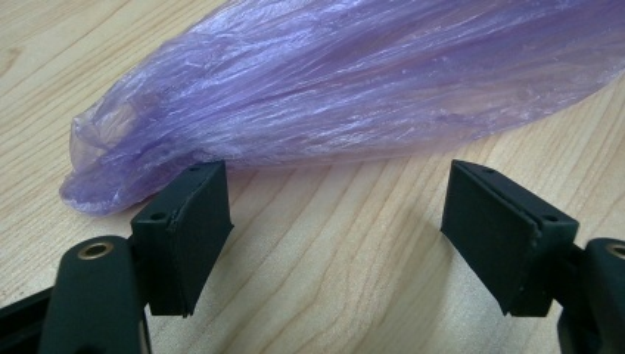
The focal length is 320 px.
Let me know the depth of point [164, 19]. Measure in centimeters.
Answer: 14.8
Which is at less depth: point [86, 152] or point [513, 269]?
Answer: point [513, 269]
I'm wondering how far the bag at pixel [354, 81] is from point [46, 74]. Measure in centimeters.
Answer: 12.6
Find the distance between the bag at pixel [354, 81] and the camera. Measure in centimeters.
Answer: 11.3
